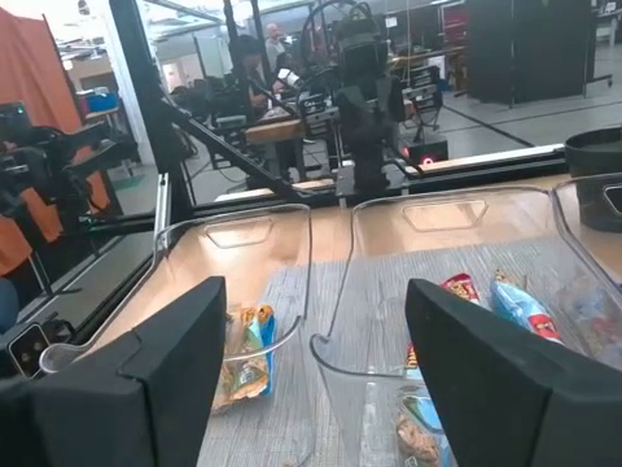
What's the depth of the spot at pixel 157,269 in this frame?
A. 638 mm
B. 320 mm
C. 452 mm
A.
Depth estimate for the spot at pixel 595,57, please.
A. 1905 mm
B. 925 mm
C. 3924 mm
C.
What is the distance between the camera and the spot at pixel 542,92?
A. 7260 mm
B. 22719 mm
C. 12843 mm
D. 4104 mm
D.
